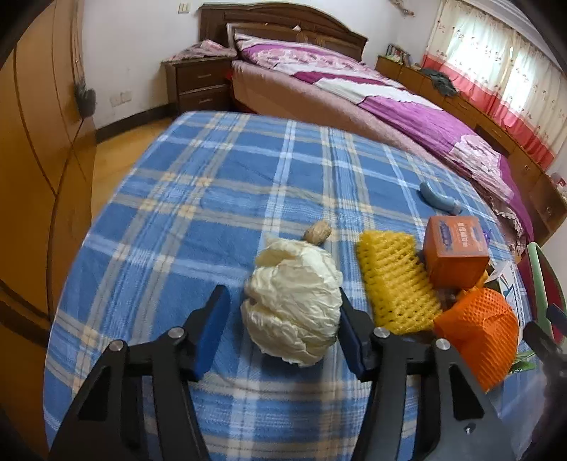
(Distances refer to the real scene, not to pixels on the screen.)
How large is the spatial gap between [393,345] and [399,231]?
5.70 inches

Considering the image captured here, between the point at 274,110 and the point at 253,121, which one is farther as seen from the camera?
the point at 274,110

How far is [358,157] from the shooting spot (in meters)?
0.26

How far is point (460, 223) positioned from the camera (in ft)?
0.43

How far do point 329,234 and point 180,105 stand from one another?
1.49 meters

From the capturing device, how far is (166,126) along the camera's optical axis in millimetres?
1352

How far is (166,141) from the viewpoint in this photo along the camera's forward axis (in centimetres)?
21.6

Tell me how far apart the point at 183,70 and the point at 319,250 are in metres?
1.51

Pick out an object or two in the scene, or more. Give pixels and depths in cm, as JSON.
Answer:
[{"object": "crumpled paper ball", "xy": [292, 301], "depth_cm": 9.2}, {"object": "blue plaid table", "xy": [198, 184], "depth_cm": 17.9}]

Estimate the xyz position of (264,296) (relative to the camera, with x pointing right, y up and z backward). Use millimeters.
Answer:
(-7, -28, -96)

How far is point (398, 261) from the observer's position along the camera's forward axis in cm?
14.2

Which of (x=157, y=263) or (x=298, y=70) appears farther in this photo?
(x=298, y=70)

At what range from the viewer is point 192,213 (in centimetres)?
15.8

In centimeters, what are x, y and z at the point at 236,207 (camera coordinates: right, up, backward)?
(-3.5, 2.1, -16.9)

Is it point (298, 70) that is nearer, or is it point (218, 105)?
point (298, 70)

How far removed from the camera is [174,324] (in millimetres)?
107

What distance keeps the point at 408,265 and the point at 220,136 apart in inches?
9.36

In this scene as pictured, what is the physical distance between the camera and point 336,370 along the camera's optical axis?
0.344 feet
